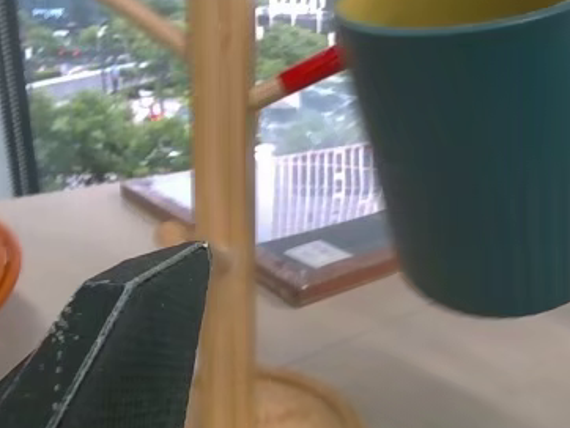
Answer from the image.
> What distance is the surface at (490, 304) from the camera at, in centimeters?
The depth is 19.8 centimeters.
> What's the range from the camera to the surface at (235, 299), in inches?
I'd estimate 9.3 inches.
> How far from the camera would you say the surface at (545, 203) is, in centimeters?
Depth: 17.3 centimeters.
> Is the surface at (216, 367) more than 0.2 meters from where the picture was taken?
yes
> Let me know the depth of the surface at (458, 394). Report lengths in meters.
0.332 meters, roughly.
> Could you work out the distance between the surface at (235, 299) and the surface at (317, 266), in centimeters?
Close to 23.3 centimeters.
